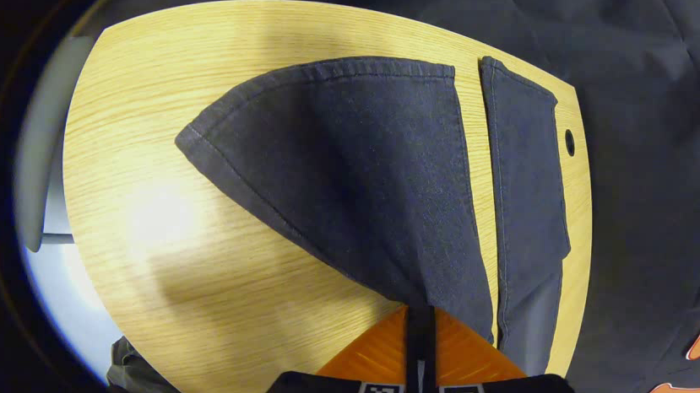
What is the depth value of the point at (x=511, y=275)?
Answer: roughly 258 mm
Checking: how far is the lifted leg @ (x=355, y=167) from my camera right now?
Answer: roughly 169 mm
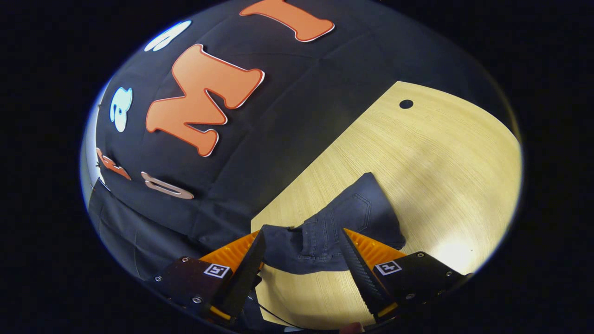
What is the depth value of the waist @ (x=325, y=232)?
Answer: roughly 344 mm
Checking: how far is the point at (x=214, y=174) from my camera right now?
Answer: roughly 507 mm
